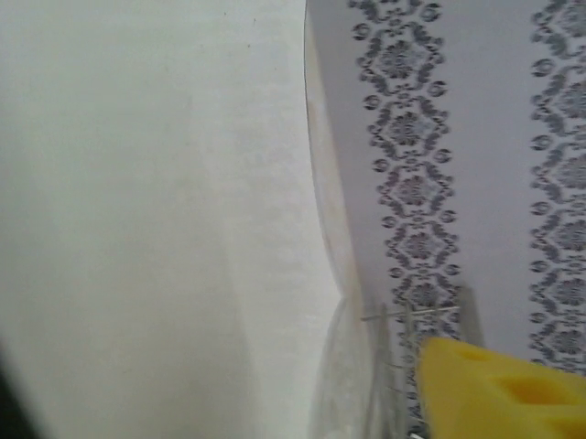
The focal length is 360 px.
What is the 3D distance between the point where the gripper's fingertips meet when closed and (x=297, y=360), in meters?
0.142

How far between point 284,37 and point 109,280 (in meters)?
0.215

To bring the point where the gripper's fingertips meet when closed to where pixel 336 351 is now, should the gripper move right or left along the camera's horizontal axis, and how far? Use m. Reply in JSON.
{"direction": "right", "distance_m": 0.041}

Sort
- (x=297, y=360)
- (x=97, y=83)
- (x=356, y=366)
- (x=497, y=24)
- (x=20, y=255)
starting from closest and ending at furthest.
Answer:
(x=20, y=255)
(x=97, y=83)
(x=297, y=360)
(x=497, y=24)
(x=356, y=366)

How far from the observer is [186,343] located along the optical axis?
132mm

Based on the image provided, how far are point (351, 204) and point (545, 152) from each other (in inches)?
6.79

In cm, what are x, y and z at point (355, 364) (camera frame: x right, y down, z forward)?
(6.9, 14.2, 35.8)

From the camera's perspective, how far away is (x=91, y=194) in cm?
10.1

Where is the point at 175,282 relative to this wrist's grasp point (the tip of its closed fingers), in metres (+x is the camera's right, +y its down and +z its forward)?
(-0.041, -0.013, 0.036)

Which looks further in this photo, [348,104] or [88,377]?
[348,104]

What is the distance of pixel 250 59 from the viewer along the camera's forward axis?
0.201 meters

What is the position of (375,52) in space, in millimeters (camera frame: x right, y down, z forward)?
(77, -147, 309)

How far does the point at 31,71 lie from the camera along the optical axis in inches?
3.48

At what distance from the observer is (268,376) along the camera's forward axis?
7.47 inches

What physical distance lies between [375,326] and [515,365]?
1.163 feet

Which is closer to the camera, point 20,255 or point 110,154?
point 20,255

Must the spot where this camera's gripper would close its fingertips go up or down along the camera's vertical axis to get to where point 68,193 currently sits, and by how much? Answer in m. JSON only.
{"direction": "up", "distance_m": 0.042}

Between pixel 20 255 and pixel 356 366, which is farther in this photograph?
pixel 356 366

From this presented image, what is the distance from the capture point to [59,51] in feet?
0.314

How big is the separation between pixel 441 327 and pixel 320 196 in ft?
0.728

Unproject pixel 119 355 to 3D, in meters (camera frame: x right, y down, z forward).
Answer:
(-0.049, 0.039, 0.105)

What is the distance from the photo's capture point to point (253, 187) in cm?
19.1

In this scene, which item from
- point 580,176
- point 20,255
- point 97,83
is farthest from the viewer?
point 580,176

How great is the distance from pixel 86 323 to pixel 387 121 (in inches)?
11.79

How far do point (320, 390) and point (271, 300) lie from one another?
0.103 m

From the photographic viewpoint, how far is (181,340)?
0.428ft

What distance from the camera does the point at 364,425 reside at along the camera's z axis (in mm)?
372
